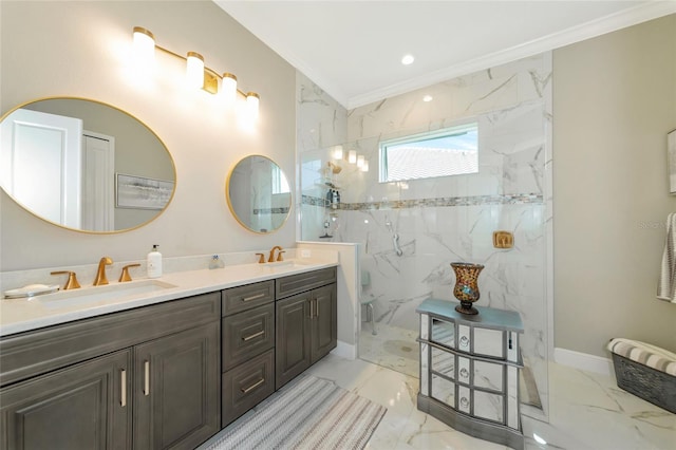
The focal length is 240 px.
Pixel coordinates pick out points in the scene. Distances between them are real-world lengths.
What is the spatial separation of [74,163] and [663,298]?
372 cm

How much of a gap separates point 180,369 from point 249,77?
2.16 m

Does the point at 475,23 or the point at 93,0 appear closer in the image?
the point at 93,0

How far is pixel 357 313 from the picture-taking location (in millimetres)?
2209

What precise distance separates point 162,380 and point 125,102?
148 centimetres

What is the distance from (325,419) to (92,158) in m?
1.98

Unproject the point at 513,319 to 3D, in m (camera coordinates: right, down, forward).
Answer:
(1.02, 0.55, 1.40)

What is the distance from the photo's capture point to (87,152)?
1.25 meters

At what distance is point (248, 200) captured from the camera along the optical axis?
2.07 meters

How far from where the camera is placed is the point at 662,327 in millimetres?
1800

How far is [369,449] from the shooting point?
129 cm

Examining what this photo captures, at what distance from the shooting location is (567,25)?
2.04m

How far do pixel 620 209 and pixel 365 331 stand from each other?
238 cm

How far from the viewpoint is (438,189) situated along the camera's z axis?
2.47 meters

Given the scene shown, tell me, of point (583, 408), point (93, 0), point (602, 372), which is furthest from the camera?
point (602, 372)

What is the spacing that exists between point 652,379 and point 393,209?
7.13 ft

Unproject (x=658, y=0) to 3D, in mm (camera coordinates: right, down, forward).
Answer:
(2376, -1664, 1796)

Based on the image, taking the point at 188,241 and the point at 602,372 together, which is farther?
the point at 602,372

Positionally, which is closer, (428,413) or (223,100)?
(428,413)

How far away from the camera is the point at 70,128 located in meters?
1.20

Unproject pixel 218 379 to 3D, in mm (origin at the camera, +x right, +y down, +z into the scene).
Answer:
(-631, 814, 1274)

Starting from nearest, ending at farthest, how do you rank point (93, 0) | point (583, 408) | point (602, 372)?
point (93, 0) < point (583, 408) < point (602, 372)

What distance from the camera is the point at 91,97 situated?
1268 millimetres
